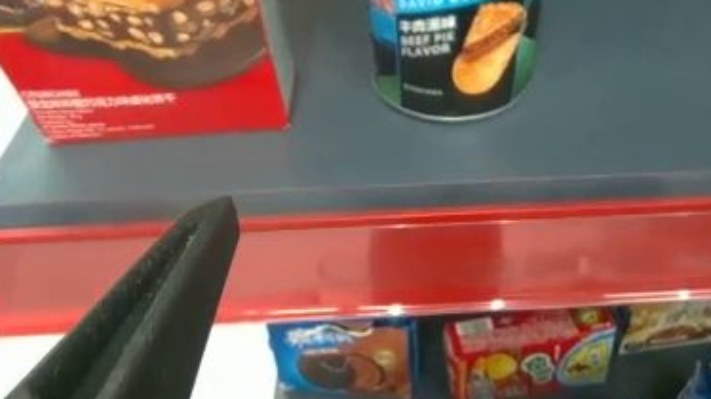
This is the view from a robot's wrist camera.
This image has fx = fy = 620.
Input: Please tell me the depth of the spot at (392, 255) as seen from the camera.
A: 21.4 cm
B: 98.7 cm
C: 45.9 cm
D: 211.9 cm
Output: A
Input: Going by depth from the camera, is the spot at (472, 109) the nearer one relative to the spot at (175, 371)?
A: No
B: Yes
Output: A
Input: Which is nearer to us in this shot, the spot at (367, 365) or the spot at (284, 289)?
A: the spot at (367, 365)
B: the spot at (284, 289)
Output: B
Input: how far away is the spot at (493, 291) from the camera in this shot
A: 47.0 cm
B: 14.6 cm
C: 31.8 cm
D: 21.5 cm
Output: D
